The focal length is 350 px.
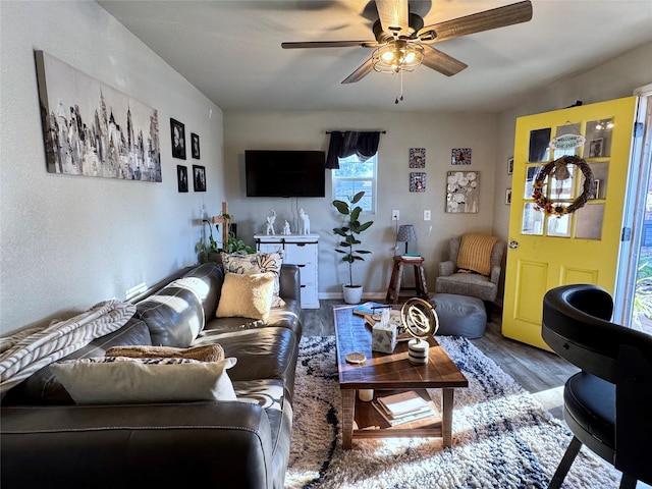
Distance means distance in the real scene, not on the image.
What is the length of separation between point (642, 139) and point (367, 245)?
2821 mm

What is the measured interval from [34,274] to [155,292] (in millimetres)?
819

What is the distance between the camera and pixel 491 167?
4.51 m

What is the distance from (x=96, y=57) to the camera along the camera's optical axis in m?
1.89

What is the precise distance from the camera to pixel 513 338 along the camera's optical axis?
10.6 feet

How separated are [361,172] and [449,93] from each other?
1389 millimetres

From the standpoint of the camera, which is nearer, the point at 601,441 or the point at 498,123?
the point at 601,441

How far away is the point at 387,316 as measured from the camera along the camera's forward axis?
2.16 meters

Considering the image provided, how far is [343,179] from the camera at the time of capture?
452 cm

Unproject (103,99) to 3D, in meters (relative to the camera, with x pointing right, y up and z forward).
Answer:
(-1.22, 0.80, 1.92)

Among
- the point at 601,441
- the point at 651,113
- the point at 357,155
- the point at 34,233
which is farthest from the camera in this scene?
the point at 357,155

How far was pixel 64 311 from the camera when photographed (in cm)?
165

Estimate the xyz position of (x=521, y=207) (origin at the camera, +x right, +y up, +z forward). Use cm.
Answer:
(177, 34, 318)

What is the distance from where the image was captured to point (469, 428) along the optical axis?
77.5 inches

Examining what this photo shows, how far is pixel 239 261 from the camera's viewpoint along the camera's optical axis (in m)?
2.85

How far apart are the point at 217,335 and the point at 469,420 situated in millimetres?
1612

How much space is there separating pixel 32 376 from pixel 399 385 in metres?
1.43

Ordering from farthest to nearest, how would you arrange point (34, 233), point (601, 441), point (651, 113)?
1. point (651, 113)
2. point (34, 233)
3. point (601, 441)

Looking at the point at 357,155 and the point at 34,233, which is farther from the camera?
the point at 357,155

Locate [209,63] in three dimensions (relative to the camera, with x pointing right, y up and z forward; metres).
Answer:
(-0.92, 1.42, 2.75)

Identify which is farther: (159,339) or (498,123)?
(498,123)

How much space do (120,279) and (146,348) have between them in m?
0.95

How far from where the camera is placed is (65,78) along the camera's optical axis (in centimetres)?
163
